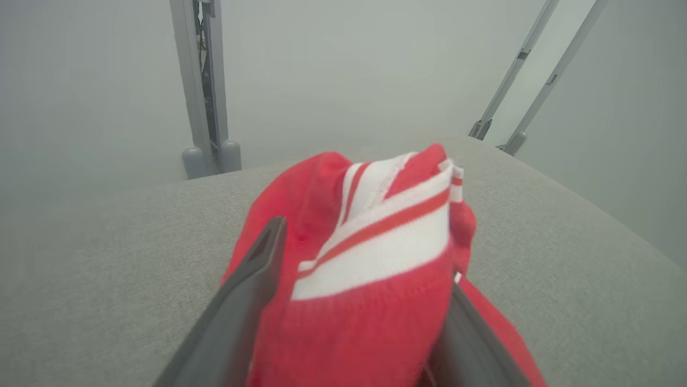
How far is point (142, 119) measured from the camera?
43.6cm

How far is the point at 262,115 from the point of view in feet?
1.824

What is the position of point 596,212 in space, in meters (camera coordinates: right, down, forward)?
(0.409, 0.011, 0.409)

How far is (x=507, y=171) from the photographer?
446mm

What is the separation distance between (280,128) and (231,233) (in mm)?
433

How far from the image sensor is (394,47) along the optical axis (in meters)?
0.615

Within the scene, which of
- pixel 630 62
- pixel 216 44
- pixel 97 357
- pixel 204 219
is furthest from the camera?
pixel 630 62

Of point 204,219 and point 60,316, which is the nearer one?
point 60,316

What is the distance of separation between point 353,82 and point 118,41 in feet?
1.446

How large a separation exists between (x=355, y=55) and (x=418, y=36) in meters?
0.184

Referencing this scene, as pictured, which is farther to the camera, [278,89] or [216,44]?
[278,89]

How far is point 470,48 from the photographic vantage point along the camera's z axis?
2.442 feet

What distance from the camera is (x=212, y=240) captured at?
0.210 meters

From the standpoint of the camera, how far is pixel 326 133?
0.680m

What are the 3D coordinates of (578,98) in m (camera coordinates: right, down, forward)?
(0.764, -0.346, 0.819)

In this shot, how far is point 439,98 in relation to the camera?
82.0cm

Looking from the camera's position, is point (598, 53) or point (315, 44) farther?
point (598, 53)

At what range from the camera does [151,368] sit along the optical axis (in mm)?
137

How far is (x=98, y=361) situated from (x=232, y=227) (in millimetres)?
117

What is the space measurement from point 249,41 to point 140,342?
1.573 ft

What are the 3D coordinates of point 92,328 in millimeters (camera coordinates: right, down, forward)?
(-145, 72, 145)

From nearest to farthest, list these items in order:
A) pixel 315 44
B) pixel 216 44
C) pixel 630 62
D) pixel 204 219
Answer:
pixel 204 219 → pixel 216 44 → pixel 315 44 → pixel 630 62

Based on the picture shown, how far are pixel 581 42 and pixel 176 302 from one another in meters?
1.200
